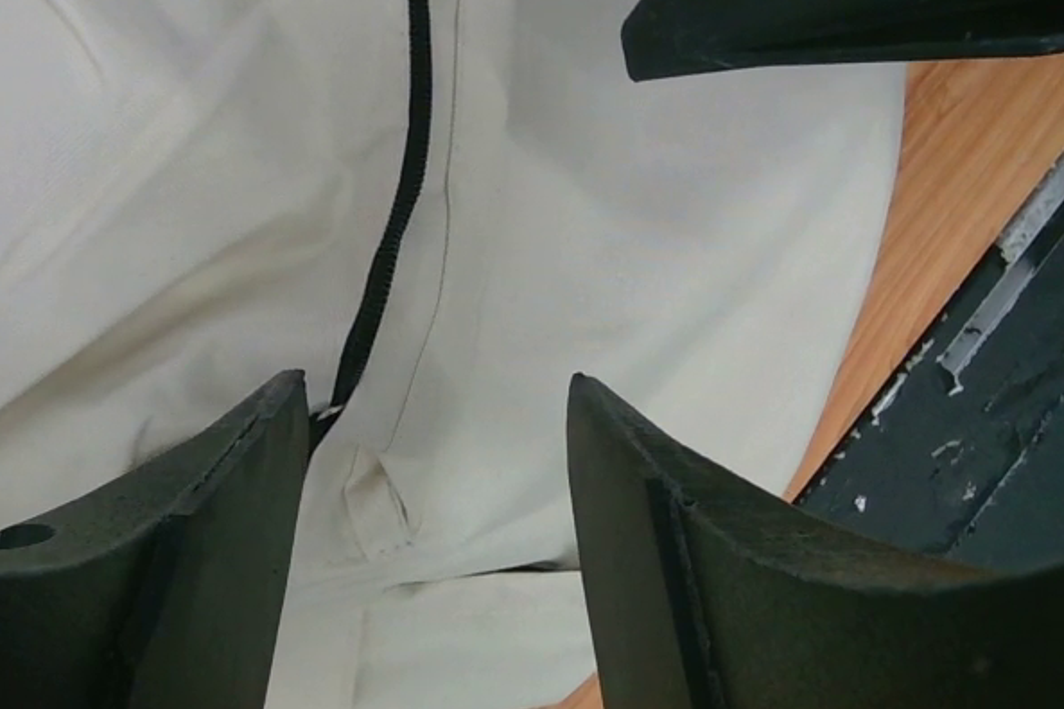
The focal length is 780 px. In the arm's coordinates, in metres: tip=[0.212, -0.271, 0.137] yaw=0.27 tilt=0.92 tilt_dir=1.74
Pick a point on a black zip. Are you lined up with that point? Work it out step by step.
Black zip: pixel (420, 60)
Where the gripper would land if lowered vertically: (408, 371)
Error right in the picture ≈ 0.001 m
Error up in the picture ≈ 0.078 m
Picture right, in the arm's axes = (cos(yaw), sin(yaw)) = (cos(0.27), sin(0.27)) = (0.964, 0.267)
Picture up, in the arm's axes = (-sin(yaw), cos(yaw)) = (-0.267, 0.964)
Move = error right · picture right + error up · picture up = 0.001 · (0.964, 0.267) + 0.078 · (-0.267, 0.964) = (-0.020, 0.075) m
New position = tip + move = (0.212, -0.271) + (-0.020, 0.075) = (0.192, -0.196) m
Distance to move = √((-0.020)² + 0.075²) = 0.078 m
Lined up (within 0.02 m)? 0.078 ≥ 0.02, so no
